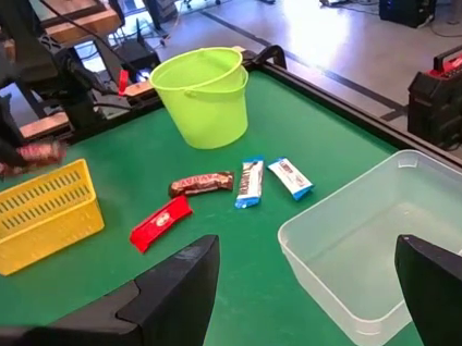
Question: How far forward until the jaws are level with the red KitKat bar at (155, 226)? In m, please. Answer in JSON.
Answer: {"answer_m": 0.262}

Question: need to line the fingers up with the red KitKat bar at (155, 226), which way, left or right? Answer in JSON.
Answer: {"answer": "left"}

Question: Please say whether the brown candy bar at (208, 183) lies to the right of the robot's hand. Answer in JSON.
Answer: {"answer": false}

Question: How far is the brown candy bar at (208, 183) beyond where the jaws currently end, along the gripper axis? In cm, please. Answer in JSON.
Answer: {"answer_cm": 30.6}

